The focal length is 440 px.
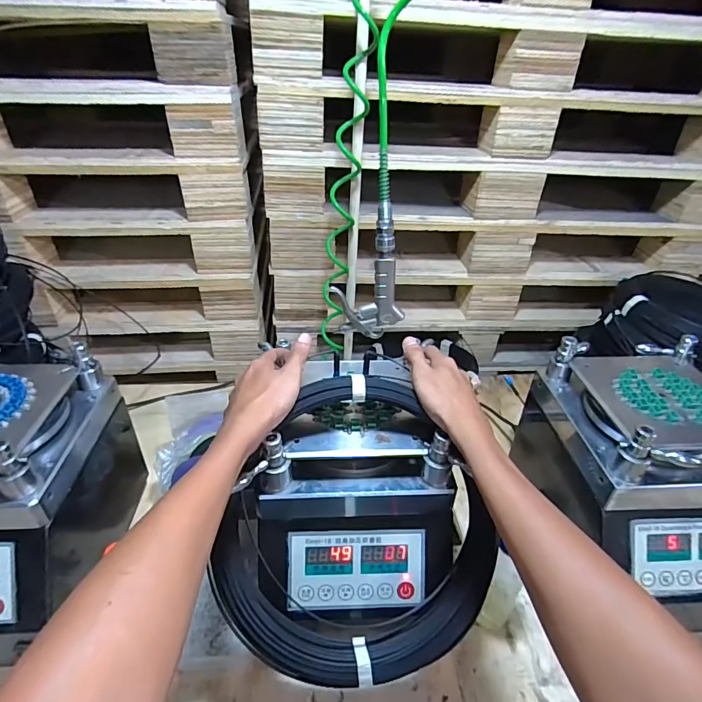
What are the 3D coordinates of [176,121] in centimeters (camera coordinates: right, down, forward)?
(-33.3, -43.7, 82.9)

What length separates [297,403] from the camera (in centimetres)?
45.2

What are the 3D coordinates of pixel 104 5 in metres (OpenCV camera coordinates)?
(-0.424, -0.592, 0.748)

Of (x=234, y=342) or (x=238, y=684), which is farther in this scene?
(x=234, y=342)

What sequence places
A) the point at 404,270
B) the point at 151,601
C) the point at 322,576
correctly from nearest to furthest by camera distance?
the point at 151,601 → the point at 322,576 → the point at 404,270

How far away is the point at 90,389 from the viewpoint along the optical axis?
0.594 metres

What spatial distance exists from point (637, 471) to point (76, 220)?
42.42 inches

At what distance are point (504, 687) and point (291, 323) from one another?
30.34 inches

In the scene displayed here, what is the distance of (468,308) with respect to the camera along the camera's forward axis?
106.1 cm

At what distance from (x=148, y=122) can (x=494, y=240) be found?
1089mm

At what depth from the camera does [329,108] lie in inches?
32.83

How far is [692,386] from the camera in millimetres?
560

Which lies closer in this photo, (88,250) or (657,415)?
(657,415)

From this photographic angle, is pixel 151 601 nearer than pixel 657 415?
Yes

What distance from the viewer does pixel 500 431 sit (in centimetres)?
88.9

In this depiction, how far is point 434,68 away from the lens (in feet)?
3.884

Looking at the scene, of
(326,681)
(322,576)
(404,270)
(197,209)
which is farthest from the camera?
(404,270)

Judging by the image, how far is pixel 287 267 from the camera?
0.975m

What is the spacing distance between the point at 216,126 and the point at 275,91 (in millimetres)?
135

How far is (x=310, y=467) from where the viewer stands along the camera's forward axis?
1.593 ft

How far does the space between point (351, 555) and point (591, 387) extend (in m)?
0.372

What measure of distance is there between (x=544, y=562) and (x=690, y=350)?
1.631 ft

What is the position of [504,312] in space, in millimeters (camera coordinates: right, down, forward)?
(380, -94, 1075)
